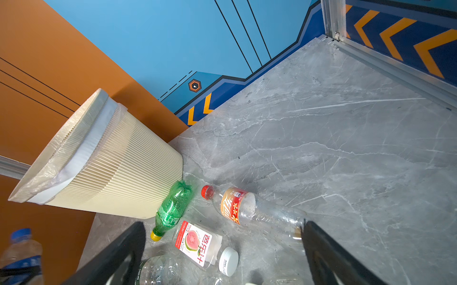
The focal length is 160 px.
Tell me how far the end effector's fingertips are from the cream ribbed bin near x=107, y=168. I need it in millimetres.
Roughly 357 millimetres
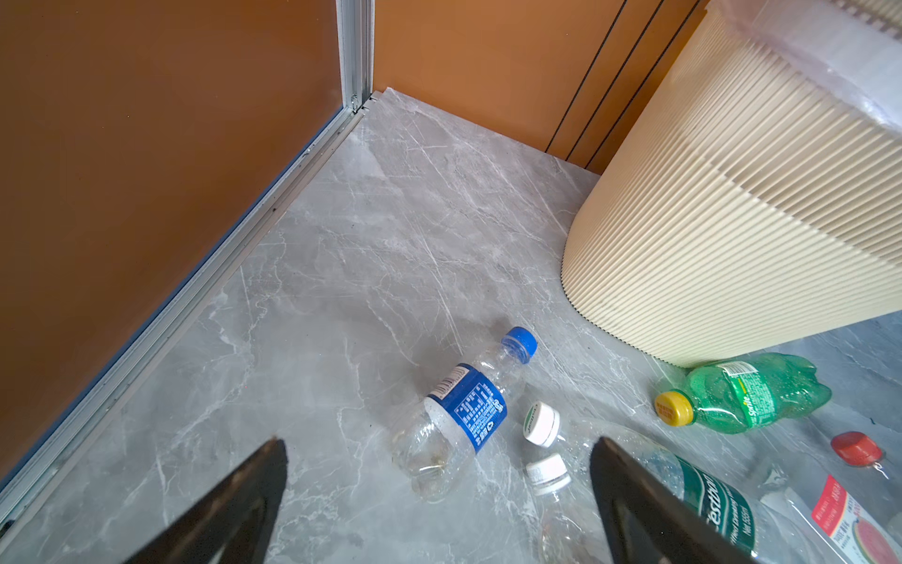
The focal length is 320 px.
Tell me how far the end effector's fingertips are from the green bottle near x=734, y=396. I need it in millimetres.
Roughly 359 millimetres
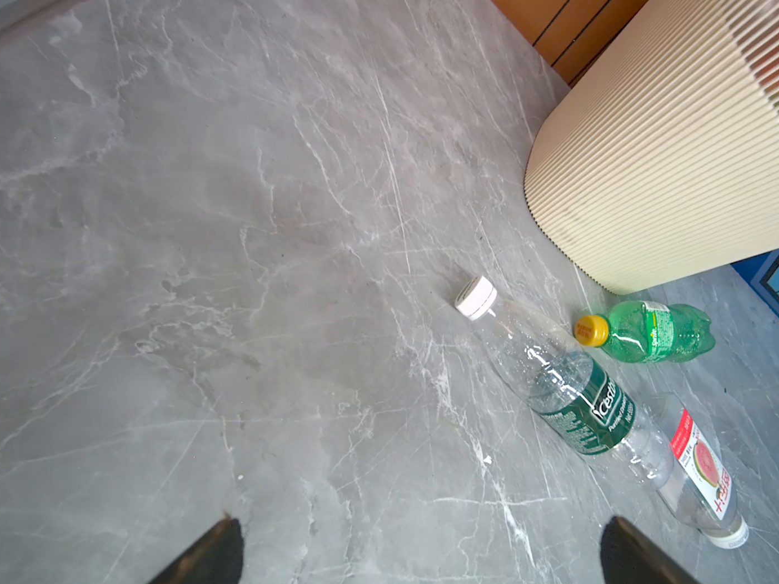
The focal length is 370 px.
Tell me how far the end effector's fingertips are from the red label near x=679, y=443. I need it in millimetres.
Roughly 368 millimetres
